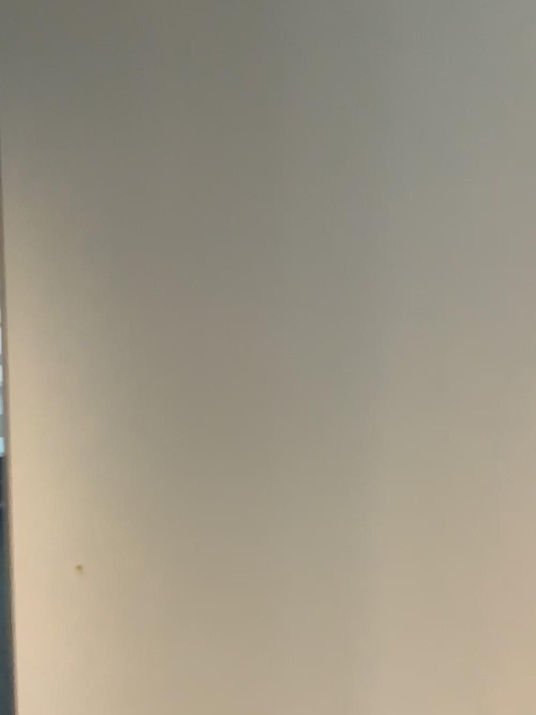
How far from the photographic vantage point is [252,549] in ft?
3.19

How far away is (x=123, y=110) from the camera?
106 cm

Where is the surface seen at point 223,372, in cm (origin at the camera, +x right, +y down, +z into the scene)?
(-5, 2, 97)

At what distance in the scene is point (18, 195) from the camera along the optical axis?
1281 millimetres

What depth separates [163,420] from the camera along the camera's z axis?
1072 millimetres

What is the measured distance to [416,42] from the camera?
73cm

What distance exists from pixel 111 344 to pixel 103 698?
0.55 metres

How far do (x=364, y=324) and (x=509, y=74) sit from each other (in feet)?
0.83

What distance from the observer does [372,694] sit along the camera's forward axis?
0.86 meters

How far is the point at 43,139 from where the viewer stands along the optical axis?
3.95 ft

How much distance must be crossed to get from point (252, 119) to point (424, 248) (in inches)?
10.2

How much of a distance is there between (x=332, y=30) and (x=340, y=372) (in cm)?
32

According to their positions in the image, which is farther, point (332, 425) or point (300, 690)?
point (300, 690)

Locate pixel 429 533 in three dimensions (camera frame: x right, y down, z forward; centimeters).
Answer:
(14, 16, 78)

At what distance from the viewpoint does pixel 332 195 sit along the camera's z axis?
821 millimetres

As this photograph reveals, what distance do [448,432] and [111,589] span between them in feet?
2.16

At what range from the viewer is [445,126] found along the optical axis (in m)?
0.72

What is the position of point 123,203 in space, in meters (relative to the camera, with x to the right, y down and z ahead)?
(-0.18, -0.20, 1.08)

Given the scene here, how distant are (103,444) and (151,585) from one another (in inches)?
7.9
